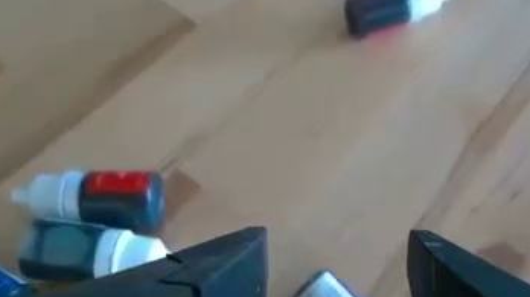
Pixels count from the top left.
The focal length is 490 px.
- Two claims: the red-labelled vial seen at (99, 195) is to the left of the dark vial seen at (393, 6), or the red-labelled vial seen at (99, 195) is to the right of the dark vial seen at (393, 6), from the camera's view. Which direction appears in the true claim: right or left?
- Left
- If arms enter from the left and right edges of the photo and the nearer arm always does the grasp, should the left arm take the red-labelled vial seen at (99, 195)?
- Yes
